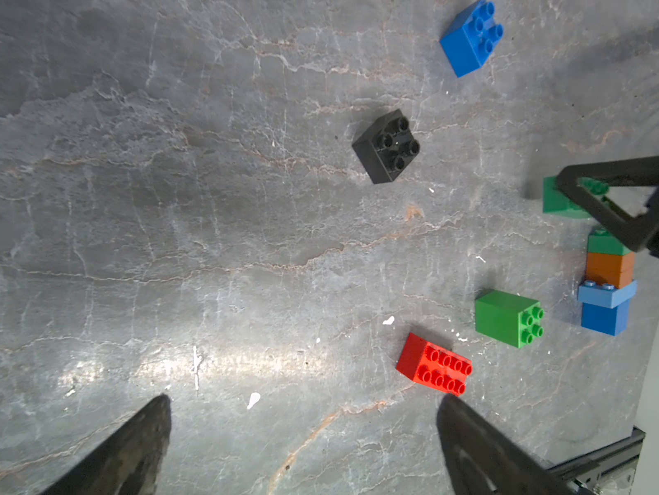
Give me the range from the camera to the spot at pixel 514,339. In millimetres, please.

256

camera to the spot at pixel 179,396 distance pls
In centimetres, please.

15.1

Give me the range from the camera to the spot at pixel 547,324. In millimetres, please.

358

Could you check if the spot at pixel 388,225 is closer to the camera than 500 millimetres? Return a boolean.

true

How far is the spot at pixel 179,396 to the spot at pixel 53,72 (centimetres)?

16.2

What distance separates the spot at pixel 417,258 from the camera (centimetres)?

23.6

